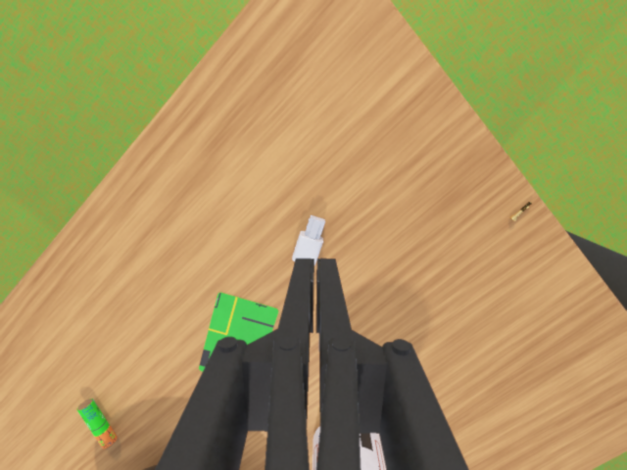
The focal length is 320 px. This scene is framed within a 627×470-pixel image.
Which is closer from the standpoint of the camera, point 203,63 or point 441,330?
point 203,63

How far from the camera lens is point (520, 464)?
1.088 feet

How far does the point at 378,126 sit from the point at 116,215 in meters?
0.212

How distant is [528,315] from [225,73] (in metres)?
0.307

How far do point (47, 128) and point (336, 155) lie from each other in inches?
43.49

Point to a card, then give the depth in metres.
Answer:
(237, 322), 0.282 metres

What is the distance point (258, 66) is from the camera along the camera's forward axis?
218mm

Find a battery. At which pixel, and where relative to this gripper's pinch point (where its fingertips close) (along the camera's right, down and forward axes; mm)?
(97, 423), offset (-206, 159, 165)

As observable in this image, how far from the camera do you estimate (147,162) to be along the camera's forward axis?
240 mm

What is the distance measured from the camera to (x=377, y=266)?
264 millimetres

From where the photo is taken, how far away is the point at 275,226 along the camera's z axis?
255mm

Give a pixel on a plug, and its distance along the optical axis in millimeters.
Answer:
[310, 240], 243 millimeters

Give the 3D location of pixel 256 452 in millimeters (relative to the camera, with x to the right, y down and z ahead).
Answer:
(-59, 224, 333)

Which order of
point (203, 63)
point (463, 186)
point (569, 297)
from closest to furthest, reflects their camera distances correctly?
point (203, 63) → point (463, 186) → point (569, 297)

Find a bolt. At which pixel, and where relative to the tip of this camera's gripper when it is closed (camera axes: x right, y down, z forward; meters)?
(520, 211), offset (0.155, -0.038, 0.101)

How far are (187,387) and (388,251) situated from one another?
22.8 centimetres

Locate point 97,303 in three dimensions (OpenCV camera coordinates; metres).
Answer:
(-0.187, 0.059, 0.279)

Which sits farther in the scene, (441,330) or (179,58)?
(179,58)

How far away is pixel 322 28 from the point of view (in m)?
0.211

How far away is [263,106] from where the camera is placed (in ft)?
0.743

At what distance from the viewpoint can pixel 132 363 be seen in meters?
0.300
